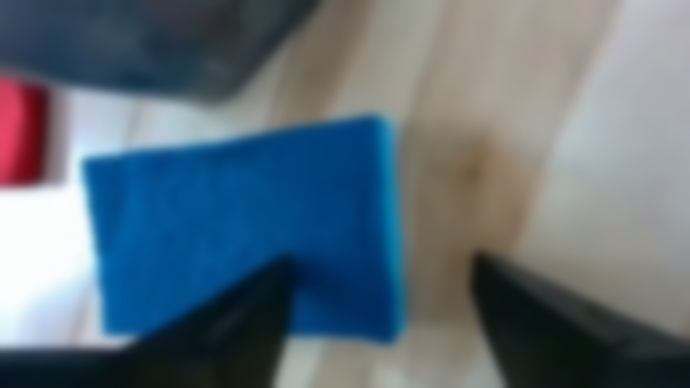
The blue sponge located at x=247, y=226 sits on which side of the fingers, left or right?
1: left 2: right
1: left
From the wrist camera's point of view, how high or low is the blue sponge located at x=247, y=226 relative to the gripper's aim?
up: 0.01 m
